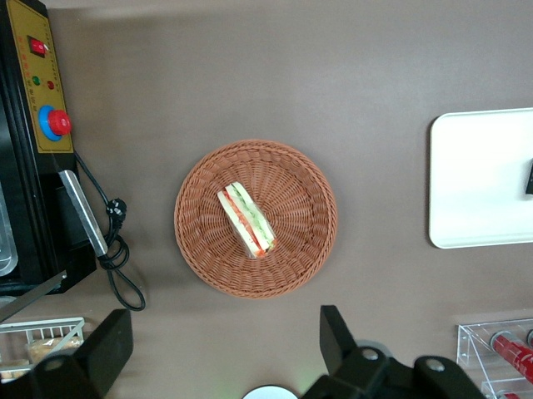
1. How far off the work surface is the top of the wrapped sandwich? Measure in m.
0.124 m
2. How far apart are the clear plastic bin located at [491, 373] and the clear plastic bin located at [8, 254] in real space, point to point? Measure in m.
0.962 m
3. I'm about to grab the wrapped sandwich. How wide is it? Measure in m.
0.056 m
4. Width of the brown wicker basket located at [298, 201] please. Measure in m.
0.292 m
